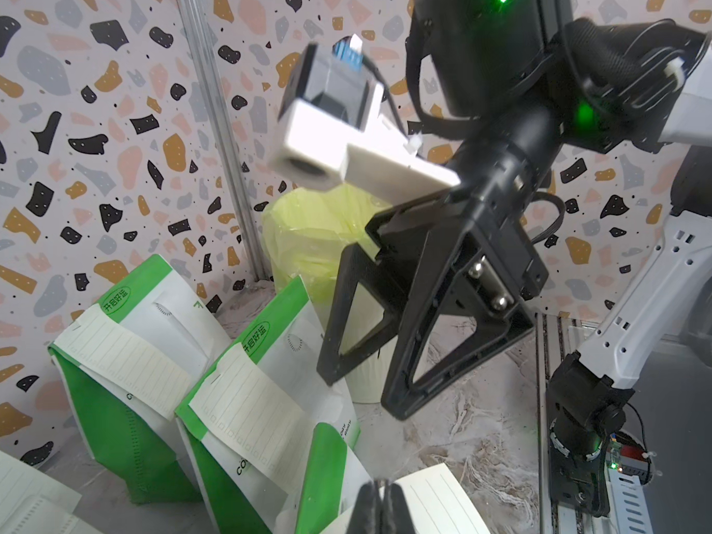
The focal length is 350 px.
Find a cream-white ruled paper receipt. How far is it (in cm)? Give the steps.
Location: (98, 341)
Endpoints: (112, 381), (143, 338)
Span in pixels = √((143 − 112)² + (381 − 338)²) = 53 px
Actual span ≈ 6.0 cm
Distance from the camera = focal length × actual span / span in pixels = 350 × 6.0 / 53 = 39.6 cm
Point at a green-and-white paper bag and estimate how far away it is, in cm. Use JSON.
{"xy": [157, 313], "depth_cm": 46.7}
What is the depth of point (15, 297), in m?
0.50
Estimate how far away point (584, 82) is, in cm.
19.6
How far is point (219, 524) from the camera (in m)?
0.38
